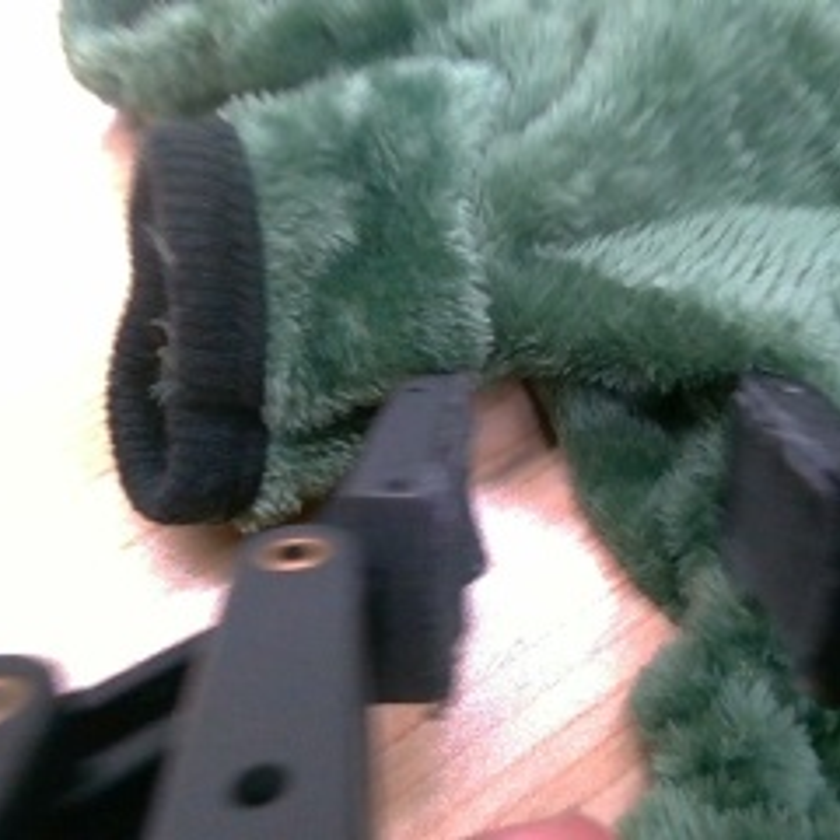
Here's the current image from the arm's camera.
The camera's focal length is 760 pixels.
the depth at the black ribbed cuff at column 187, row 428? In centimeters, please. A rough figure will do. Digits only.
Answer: 9
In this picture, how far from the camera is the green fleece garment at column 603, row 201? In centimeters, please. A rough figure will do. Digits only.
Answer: 11
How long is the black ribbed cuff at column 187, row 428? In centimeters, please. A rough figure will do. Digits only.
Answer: 5
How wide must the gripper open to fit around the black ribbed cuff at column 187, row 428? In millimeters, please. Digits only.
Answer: 17
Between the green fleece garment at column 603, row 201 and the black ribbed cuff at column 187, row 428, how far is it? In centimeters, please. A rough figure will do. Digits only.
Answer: 6
